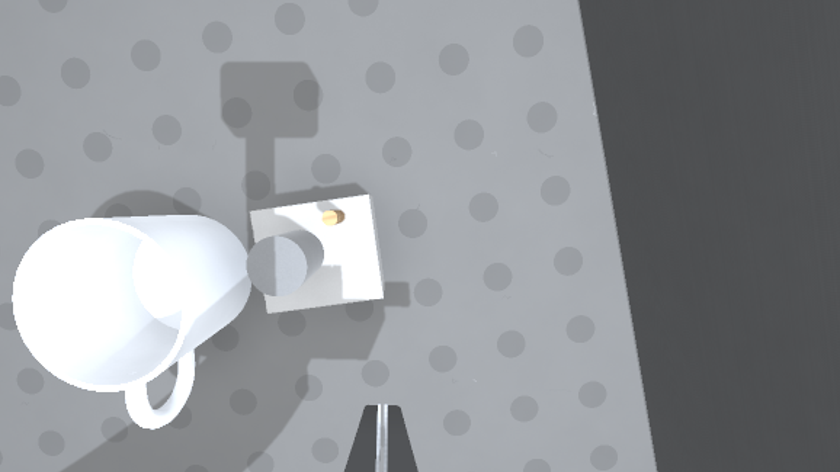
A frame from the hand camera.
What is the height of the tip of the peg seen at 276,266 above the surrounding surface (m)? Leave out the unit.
0.053
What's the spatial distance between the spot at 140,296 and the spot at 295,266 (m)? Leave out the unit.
0.168
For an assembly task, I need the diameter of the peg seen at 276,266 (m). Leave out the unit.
0.027
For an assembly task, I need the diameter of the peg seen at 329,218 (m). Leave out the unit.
0.007
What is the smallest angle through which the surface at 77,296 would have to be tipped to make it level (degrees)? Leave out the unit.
90
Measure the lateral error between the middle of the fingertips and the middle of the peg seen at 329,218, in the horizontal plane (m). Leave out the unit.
0.055
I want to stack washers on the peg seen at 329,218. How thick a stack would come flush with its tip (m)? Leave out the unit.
0.038
